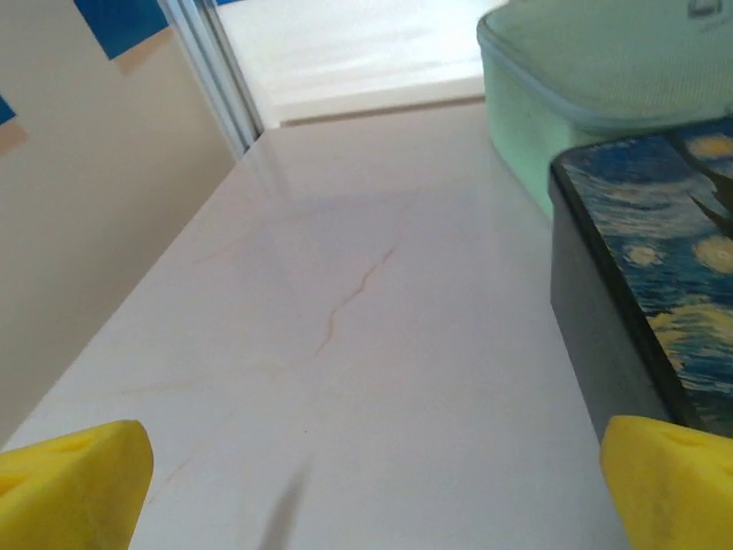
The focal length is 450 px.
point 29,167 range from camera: 13.2 inches.
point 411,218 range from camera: 13.3 inches.
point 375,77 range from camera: 19.8 inches.
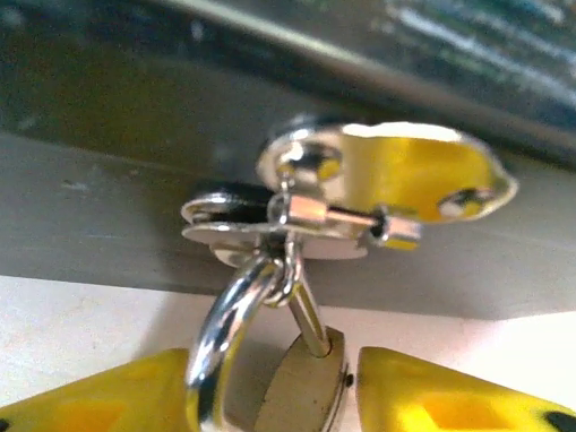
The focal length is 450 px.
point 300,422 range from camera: 3.6 inches.
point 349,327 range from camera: 4.8 inches.
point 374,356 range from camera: 3.4 inches.
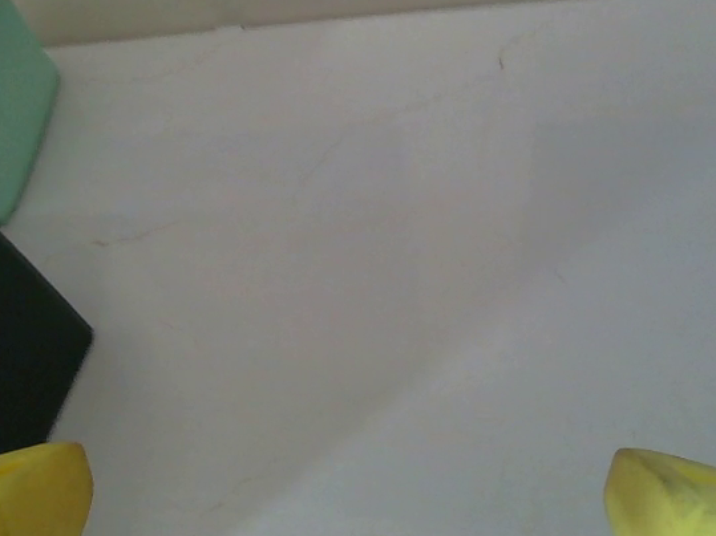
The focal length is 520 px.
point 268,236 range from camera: 10.0 inches.
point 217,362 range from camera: 8.3 inches.
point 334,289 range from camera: 8.9 inches.
